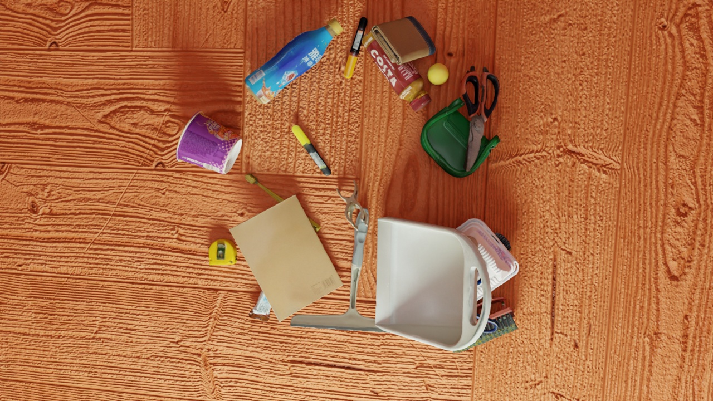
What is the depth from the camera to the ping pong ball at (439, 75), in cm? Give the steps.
Edges: (438, 63), (438, 85)
True size parallel to the image plane: about 4.3 cm
Size in pixels = 85 - 63 = 22 px
Focal length: about 510 px
Depth = focal length * true size / size in pixels = 510 * 4.3 / 22 = 99.7 cm
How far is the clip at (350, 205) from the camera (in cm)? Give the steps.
Edges: (338, 187), (355, 230)
True size parallel to the image plane: about 9.2 cm
Size in pixels = sqrt((355 - 338)^2 + (230 - 187)^2) = 46 px
Depth = focal length * true size / size in pixels = 510 * 9.2 / 46 = 102.0 cm
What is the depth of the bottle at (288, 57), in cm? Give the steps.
Edges: (251, 94), (339, 24)
True size parallel to the image plane: about 22.2 cm
Size in pixels = sqrt((339 - 251)^2 + (94 - 24)^2) = 112 px
Depth = focal length * true size / size in pixels = 510 * 22.2 / 112 = 101.1 cm
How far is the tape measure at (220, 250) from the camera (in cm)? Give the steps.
Edges: (208, 252), (236, 252)
True size parallel to the image plane: about 5.9 cm
Size in pixels = 236 - 208 = 28 px
Depth = focal length * true size / size in pixels = 510 * 5.9 / 28 = 107.5 cm
